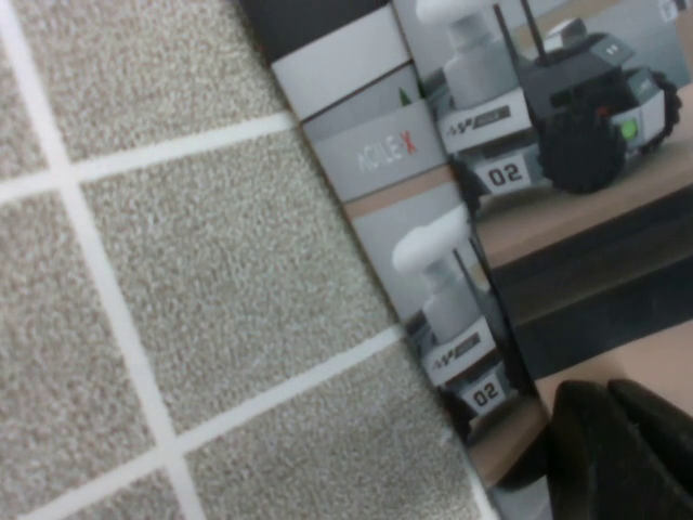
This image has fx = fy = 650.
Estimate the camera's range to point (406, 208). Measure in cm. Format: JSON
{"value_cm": 9.6}
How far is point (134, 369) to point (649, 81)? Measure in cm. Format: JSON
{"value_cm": 7.9}
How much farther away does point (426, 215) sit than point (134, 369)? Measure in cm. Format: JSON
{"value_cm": 2.1}
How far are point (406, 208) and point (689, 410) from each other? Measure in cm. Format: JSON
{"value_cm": 5.7}
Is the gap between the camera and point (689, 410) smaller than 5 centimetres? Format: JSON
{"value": false}
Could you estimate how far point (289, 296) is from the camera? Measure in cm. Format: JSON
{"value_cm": 8.7}
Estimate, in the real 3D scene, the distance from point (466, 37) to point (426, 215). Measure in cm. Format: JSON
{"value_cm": 2.5}
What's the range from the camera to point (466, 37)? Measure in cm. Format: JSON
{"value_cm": 9.0}
